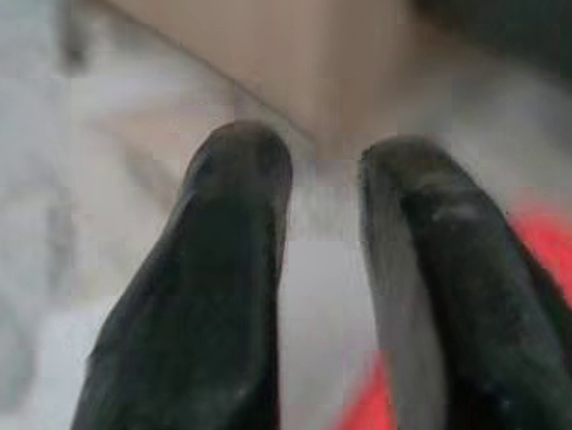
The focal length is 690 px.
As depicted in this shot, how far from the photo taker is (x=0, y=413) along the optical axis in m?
0.852

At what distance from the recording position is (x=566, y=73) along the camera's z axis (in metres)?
0.838

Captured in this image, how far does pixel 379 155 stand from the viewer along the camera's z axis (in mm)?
88

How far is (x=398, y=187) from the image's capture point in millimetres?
77

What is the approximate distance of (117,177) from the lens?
1.024 metres

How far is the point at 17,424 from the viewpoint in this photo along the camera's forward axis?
0.844 m

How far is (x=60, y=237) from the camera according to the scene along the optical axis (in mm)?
971

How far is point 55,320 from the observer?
0.908 meters

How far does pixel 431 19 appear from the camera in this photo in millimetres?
879
